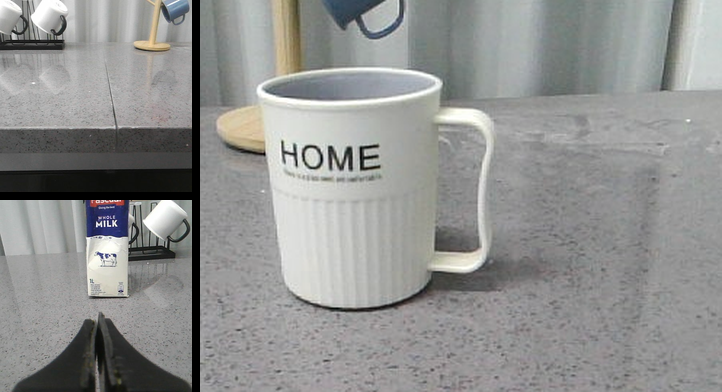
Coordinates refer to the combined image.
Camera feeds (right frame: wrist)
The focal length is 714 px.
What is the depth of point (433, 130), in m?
0.319
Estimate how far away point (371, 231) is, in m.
0.320
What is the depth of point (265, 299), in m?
0.352
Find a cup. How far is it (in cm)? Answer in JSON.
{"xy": [356, 187], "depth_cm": 31.0}
